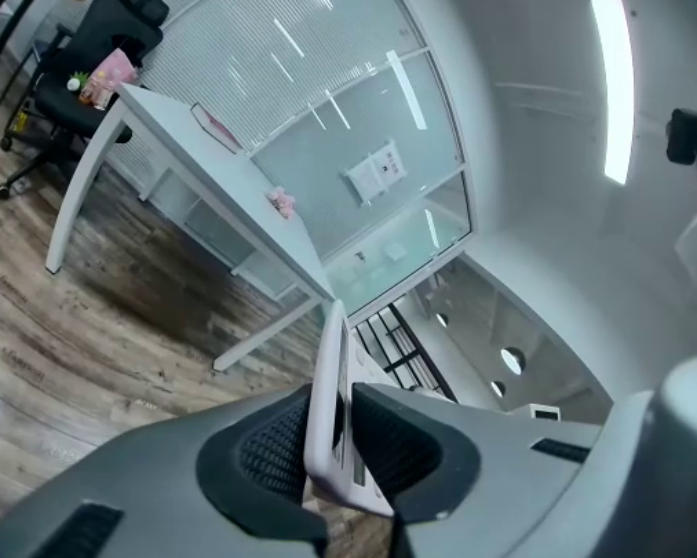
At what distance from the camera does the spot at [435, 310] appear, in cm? 609.6 cm
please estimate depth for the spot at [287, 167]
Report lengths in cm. 142.3 cm
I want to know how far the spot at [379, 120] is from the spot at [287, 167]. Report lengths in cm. 82.1 cm
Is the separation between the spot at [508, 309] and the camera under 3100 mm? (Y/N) N
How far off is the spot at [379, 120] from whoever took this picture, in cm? 142.9 cm
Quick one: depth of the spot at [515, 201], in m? 2.492 m
